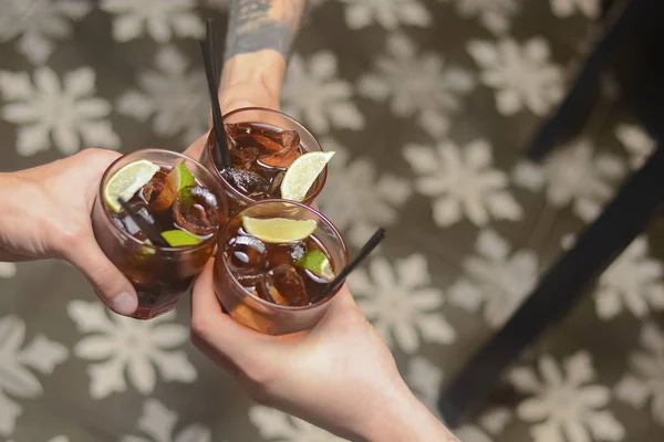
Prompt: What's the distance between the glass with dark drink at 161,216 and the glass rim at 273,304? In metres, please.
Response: Approximately 0.095 m.

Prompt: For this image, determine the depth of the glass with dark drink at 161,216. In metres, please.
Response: Approximately 0.647 m.

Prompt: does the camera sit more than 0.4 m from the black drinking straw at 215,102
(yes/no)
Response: Yes.

